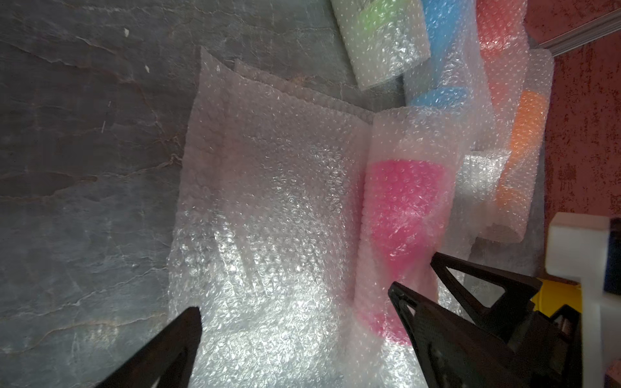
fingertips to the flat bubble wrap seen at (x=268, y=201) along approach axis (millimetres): 136
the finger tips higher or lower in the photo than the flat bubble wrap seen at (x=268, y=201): lower
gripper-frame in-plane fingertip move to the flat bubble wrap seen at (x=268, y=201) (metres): 0.041 to the left; 0.023 down
